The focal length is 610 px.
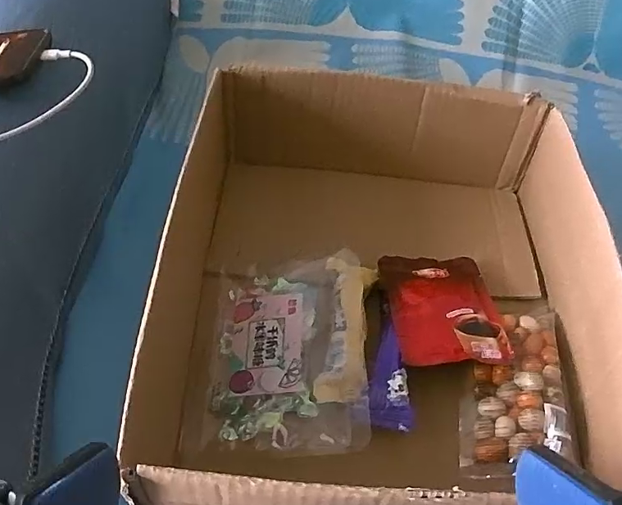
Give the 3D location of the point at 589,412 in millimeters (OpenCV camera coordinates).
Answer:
(189, 105, 374)

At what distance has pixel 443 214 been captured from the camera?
53.3 centimetres

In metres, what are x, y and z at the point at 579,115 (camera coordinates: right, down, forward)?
(0.318, -0.168, 0.670)

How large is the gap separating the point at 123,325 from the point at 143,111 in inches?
9.65

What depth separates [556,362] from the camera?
0.40 m

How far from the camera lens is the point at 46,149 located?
0.42 m

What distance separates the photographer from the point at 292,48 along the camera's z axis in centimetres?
67.4

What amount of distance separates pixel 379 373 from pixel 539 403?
110 mm

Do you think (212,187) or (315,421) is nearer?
(315,421)

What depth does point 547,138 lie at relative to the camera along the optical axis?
0.49 metres

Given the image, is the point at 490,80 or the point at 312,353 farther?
the point at 490,80

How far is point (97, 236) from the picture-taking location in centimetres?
50.6

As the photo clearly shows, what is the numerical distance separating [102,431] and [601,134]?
61.4 centimetres

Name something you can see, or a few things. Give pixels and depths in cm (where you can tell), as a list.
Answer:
- open cardboard box (601, 247): 38.3 cm
- red pouch (442, 313): 42.0 cm
- clear candy bag (270, 362)
- purple packet (392, 390): 37.9 cm

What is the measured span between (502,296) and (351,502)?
0.26 meters

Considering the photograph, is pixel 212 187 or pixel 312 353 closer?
pixel 312 353

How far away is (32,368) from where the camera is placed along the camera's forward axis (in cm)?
38.0

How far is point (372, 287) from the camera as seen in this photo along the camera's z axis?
450 millimetres
